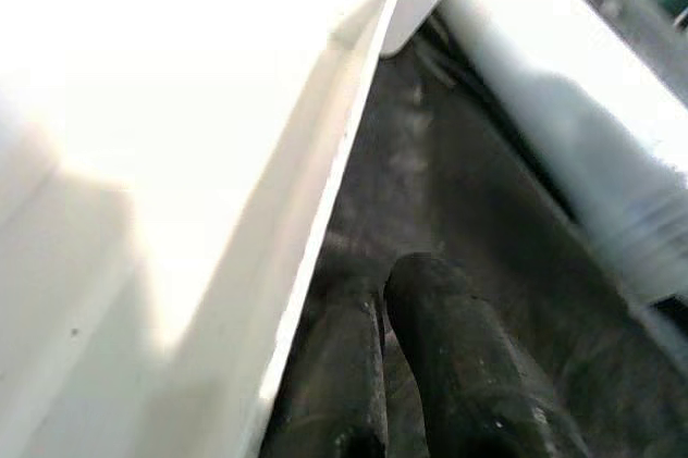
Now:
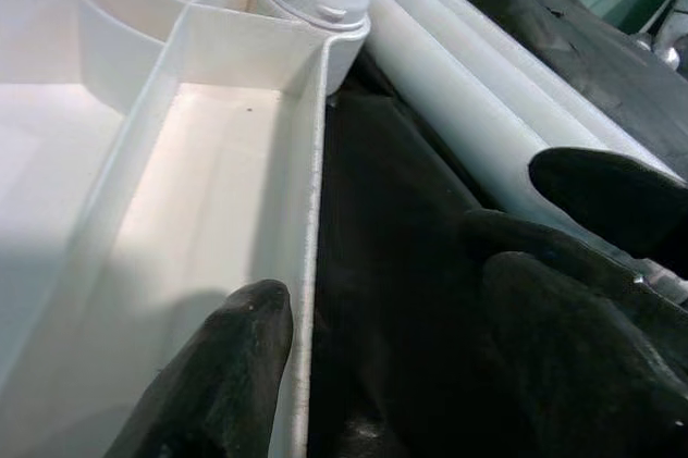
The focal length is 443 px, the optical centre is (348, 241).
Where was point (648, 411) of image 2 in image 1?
on the gripper
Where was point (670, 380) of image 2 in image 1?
on the gripper
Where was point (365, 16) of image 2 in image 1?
out of view
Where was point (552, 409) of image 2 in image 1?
on the gripper
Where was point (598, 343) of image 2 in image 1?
on the gripper
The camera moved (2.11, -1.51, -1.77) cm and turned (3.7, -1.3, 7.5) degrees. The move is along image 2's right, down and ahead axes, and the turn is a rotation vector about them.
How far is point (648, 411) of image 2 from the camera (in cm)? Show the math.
Same point in image 1: it moves with the camera, so can't triangulate
Depth by eye ≈ 5.7 cm
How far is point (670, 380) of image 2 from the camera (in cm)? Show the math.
Same point in image 1: it moves with the camera, so can't triangulate
Depth by eye ≈ 5.7 cm
